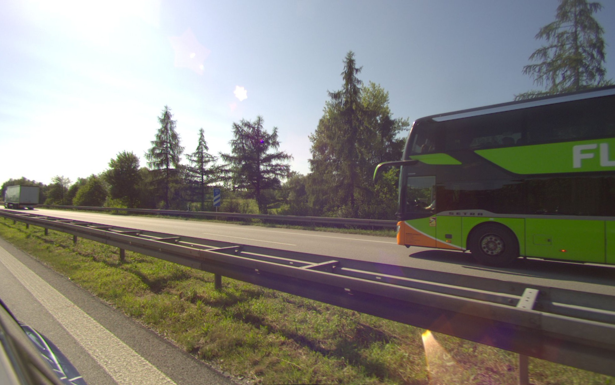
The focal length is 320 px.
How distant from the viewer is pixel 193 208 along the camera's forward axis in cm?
3188

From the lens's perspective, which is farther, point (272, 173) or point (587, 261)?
point (272, 173)

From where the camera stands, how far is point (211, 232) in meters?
16.1

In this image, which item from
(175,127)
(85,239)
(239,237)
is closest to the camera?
(85,239)

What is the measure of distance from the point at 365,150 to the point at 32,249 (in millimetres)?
17686

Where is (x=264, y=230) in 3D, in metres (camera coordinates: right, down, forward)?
(-2.14, 2.14, 17.87)

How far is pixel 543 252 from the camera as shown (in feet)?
23.2

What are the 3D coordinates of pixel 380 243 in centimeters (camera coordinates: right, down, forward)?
(293, 194, 1214)

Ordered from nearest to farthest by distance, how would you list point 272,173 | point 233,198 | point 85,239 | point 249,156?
point 85,239
point 272,173
point 249,156
point 233,198

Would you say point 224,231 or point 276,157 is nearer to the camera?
point 224,231

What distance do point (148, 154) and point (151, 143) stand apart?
1.63 meters

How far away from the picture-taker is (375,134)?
72.2ft

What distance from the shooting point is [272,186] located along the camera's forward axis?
2567cm

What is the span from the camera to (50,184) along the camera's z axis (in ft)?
214

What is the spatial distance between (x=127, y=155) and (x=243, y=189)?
995 inches

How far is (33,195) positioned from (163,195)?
29923mm

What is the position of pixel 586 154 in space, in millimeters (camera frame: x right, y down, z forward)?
(5865, -751, 6616)

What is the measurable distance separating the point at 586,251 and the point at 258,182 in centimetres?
2370

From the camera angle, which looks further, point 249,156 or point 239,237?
point 249,156

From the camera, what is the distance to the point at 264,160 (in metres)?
26.9

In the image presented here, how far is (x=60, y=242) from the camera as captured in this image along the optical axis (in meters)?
10.4

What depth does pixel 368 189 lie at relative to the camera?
23287mm

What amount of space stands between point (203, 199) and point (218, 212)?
102 inches
